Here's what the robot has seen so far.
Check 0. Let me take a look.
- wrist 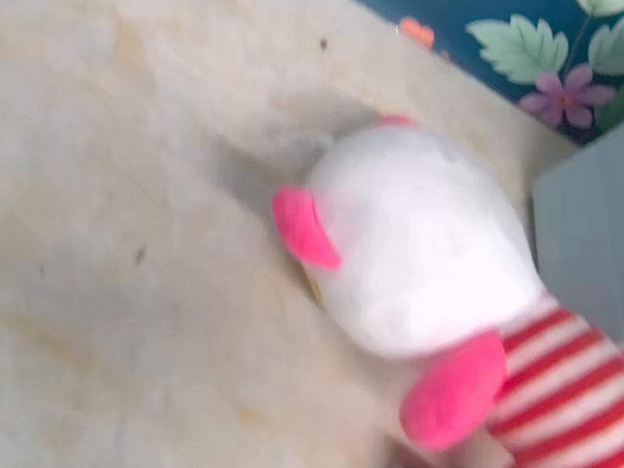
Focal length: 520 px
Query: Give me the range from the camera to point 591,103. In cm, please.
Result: 47.0 cm
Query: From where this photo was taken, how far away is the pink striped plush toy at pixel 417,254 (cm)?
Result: 22.6 cm
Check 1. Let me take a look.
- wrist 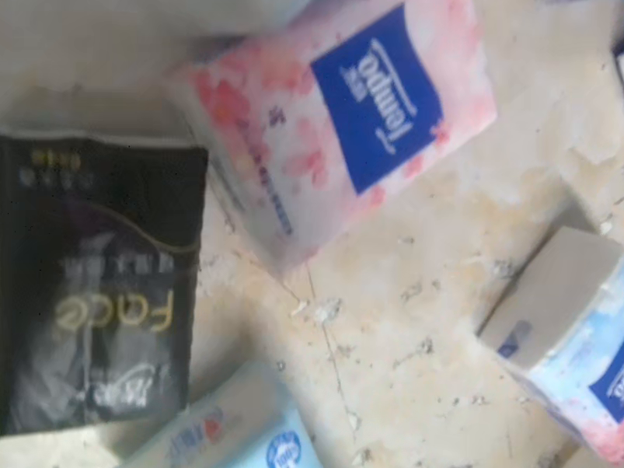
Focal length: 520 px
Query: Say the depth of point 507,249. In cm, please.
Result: 21.1 cm
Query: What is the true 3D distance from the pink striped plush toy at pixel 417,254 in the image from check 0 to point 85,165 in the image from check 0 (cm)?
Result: 16.4 cm
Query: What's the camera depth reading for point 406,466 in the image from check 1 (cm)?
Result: 21.3 cm
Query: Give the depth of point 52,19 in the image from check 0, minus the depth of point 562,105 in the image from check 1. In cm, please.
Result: 7.2 cm
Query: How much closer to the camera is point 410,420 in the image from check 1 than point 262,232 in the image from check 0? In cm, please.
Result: 7.7 cm
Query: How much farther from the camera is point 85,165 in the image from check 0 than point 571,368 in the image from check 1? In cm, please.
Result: 5.3 cm
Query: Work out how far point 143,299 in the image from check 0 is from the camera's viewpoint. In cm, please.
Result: 23.8 cm
